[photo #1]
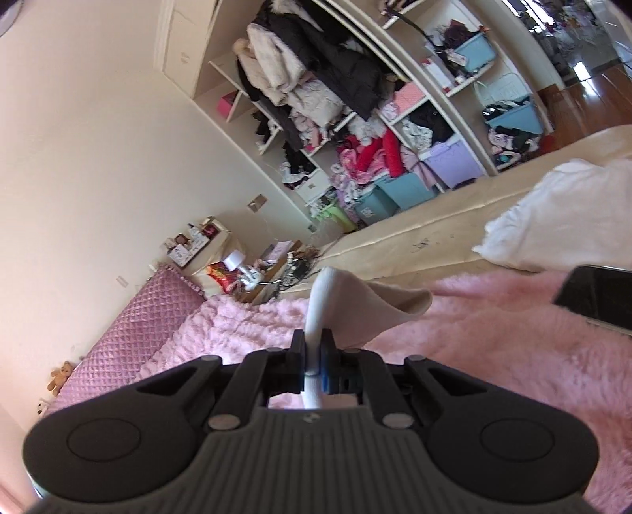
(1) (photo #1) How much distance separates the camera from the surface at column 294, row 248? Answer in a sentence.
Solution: I'd say 4.6 feet.
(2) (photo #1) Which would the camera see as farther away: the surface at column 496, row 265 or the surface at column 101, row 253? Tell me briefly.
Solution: The surface at column 101, row 253, by depth.
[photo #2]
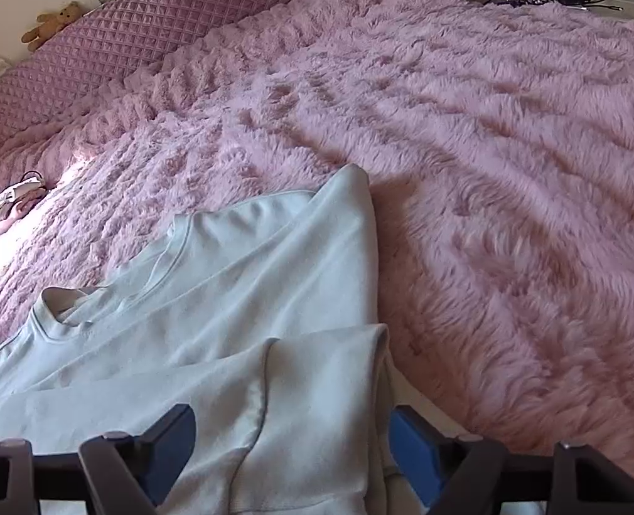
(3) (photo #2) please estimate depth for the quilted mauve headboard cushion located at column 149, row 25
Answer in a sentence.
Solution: Its depth is about 5.3 feet.
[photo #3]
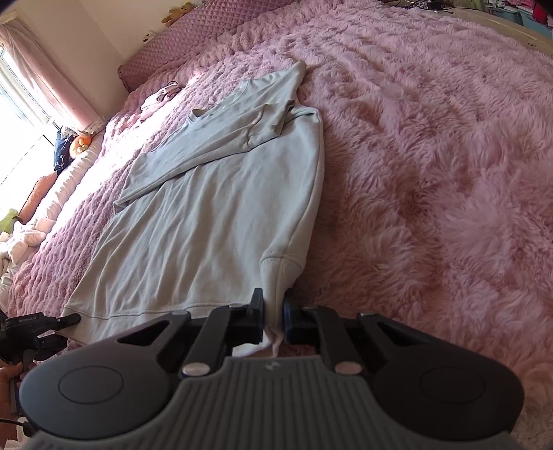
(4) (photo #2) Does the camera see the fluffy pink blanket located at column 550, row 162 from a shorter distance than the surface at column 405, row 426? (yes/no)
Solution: no
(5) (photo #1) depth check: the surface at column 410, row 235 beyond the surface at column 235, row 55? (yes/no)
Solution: no
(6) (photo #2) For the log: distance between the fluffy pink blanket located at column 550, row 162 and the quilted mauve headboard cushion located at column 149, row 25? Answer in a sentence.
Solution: That's roughly 5.9 feet.
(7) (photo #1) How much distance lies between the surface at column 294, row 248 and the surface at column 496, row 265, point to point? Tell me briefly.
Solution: Just about 3.6 feet.
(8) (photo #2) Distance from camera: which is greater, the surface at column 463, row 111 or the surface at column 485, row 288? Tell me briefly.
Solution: The surface at column 463, row 111, I'd say.
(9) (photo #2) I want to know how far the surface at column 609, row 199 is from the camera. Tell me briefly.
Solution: 0.7 feet or so.
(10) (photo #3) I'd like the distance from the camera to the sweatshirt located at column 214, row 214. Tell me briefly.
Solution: Maybe 1.0 feet.
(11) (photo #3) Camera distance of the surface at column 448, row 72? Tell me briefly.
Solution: Roughly 0.7 feet.
